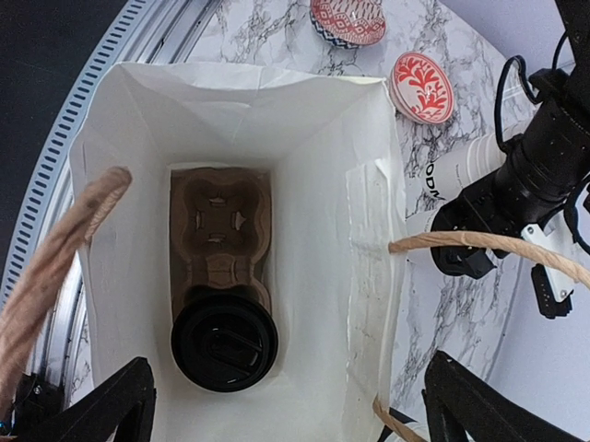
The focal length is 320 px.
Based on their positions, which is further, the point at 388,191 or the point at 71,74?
the point at 71,74

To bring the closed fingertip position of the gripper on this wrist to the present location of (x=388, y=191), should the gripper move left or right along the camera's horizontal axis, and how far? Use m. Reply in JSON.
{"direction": "right", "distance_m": 0.043}

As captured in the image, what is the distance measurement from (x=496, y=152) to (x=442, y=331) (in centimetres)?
30.6

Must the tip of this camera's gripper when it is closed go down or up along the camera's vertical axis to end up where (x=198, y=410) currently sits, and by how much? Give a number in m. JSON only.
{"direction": "down", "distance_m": 0.098}

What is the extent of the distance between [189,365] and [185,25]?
1.337 feet

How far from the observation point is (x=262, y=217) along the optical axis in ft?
1.127

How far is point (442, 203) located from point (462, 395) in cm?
45.5

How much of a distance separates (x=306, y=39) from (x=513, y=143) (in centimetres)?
32.7

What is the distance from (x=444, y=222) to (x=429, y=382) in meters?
0.253

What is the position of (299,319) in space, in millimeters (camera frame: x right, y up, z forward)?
(10, -86, 263)

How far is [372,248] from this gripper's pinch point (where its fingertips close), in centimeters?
7.8

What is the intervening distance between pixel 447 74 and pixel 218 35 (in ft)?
1.342

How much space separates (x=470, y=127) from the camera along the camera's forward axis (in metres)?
0.504

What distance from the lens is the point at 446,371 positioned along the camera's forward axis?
0.265ft

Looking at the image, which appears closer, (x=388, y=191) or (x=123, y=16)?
(x=388, y=191)

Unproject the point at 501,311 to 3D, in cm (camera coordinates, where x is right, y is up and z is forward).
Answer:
(42.7, -18.5, 51.7)

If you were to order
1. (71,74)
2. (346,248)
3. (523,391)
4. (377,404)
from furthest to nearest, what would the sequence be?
(523,391)
(71,74)
(346,248)
(377,404)

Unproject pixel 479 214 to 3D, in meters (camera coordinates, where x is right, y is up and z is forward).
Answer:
(0.156, 0.004, 0.226)

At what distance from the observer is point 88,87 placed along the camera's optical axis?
0.324 metres

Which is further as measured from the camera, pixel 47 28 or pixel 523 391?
pixel 523 391

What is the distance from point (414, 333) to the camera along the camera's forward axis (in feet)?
1.460

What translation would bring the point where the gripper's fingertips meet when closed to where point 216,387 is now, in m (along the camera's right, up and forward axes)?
(-0.060, -0.088, 0.141)

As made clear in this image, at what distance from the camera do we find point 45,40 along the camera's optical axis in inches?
11.87

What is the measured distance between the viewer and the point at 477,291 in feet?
1.616

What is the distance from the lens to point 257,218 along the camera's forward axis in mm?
344

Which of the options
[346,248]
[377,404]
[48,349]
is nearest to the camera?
[377,404]

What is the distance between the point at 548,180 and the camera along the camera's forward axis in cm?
16.9
